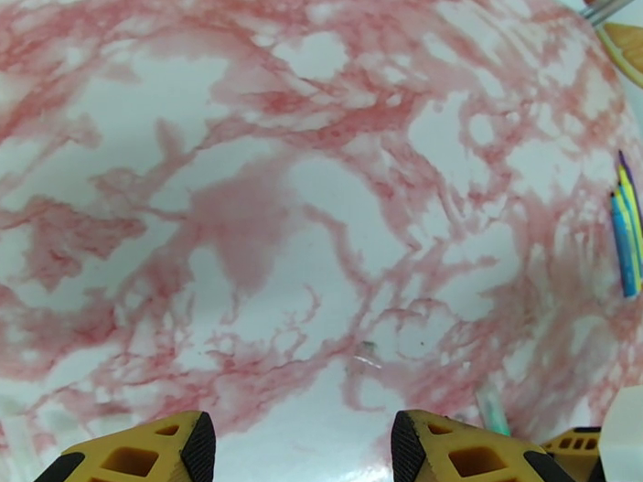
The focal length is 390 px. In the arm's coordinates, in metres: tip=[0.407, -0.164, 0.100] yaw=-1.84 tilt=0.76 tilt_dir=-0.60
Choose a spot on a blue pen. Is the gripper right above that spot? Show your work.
Blue pen: at (617, 219)
Where the gripper would land: (249, 382)
Error right in the picture ≈ 0.384 m
Error up in the picture ≈ 0.120 m
Picture right, in the arm's axes = (cos(yaw), sin(yaw)) = (cos(-1.84), sin(-1.84)) = (-0.266, -0.964)
Picture up, in the arm's axes = (-sin(yaw), cos(yaw)) = (0.964, -0.266)
Move = error right * picture right + error up * picture up = 0.384 * (-0.266, -0.964) + 0.120 * (0.964, -0.266) = (0.014, -0.402) m
Target = tip + move = (0.407, -0.164) + (0.014, -0.402) = (0.421, -0.566) m
Distance to move = sqrt(0.014^2 + (-0.402)^2) = 0.402 m
Lined up (within 0.02 m)? 0.402 >= 0.02, so no
